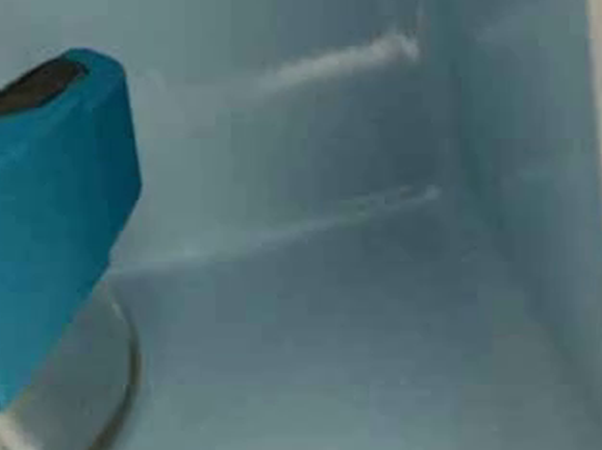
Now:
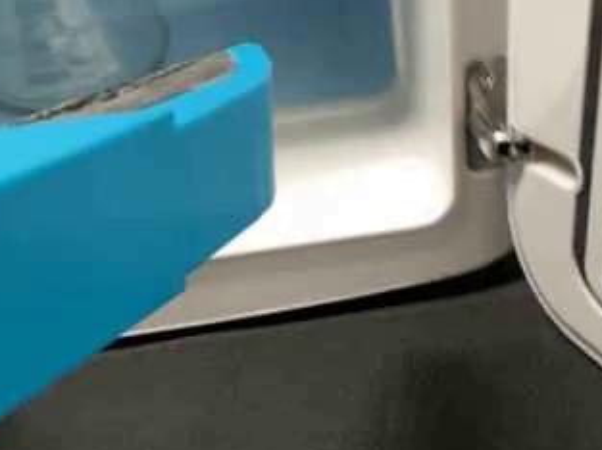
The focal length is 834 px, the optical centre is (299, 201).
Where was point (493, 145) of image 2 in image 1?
out of view
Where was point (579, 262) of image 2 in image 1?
out of view
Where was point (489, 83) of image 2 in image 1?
out of view
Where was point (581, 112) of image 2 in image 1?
out of view
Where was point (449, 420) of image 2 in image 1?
out of view
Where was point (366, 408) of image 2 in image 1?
out of view
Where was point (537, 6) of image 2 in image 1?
out of view
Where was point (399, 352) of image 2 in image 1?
out of view
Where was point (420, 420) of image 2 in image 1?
out of view
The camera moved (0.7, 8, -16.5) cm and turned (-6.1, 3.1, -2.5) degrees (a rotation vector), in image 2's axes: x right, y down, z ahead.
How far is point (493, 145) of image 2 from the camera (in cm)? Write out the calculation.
Match in image 1: out of view, so can't triangulate
Depth by eye ≈ 22.4 cm
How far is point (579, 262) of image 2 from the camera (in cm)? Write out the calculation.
Match in image 1: out of view, so can't triangulate
Depth by eye ≈ 21.6 cm
